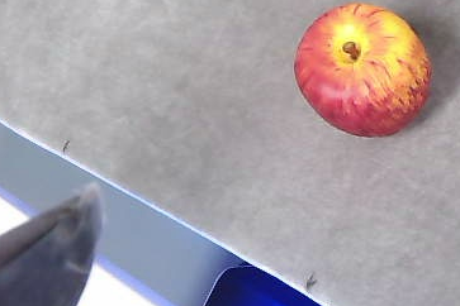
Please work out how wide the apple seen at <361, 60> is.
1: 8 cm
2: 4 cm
1

